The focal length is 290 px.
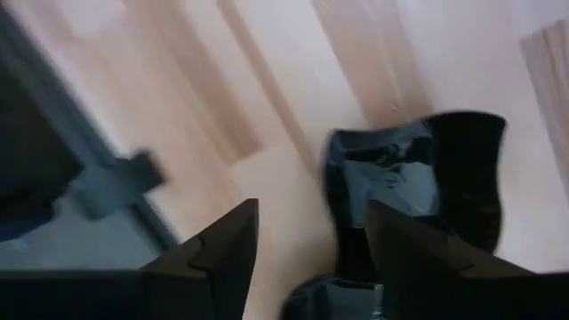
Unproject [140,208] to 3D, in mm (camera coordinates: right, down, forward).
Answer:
(-88, 29, 176)

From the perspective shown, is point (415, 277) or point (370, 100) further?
point (370, 100)

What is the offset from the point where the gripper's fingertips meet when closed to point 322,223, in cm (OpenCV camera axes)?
(1.3, 2.1, 7.1)

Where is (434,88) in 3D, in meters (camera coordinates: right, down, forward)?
(0.082, -0.040, 0.158)

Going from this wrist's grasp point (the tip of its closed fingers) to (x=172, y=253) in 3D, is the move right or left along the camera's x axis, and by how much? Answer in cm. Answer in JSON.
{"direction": "left", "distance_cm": 3.6}

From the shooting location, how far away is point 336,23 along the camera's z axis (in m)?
0.150

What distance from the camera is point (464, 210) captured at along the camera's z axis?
14.0 centimetres

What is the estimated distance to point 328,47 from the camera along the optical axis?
15.3cm

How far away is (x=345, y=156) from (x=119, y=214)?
139 mm

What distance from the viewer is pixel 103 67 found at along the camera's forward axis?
0.516 ft

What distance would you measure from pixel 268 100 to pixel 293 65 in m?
0.024

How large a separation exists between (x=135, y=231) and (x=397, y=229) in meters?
0.165

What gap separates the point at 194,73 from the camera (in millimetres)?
158

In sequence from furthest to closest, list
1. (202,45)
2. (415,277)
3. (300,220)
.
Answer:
1. (300,220)
2. (202,45)
3. (415,277)

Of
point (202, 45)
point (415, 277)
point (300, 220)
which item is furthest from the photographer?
point (300, 220)

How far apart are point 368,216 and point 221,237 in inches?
2.14

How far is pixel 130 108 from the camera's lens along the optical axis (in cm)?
16.3

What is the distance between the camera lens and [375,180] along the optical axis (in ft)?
0.449

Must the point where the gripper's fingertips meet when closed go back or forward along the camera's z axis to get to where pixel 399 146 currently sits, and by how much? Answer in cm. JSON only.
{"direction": "forward", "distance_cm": 2.3}

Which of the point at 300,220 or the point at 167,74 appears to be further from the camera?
the point at 300,220

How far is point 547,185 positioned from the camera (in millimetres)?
172

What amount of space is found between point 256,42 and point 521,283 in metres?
0.145

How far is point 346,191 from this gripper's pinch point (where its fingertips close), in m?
0.036

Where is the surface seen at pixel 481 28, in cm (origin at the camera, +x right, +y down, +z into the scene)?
(10.3, -6.9, 15.0)

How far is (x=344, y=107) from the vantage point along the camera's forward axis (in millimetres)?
161

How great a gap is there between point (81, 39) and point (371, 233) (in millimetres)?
174
